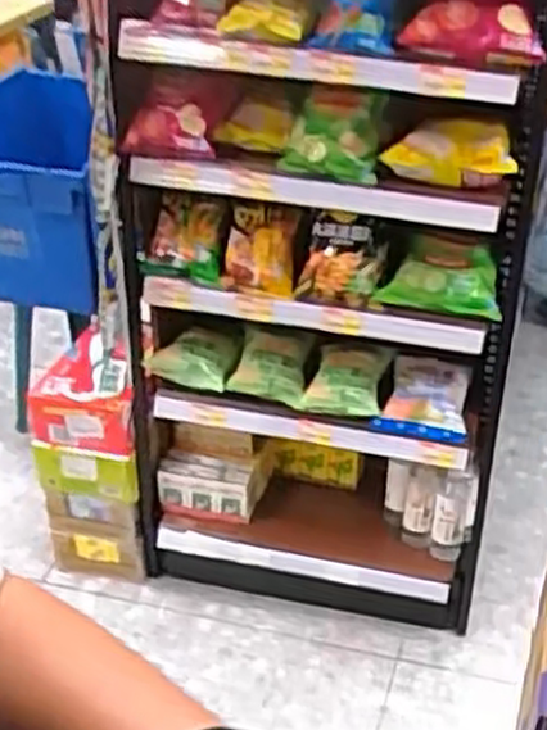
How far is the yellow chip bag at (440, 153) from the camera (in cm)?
161.2
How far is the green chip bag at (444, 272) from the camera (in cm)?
175.4
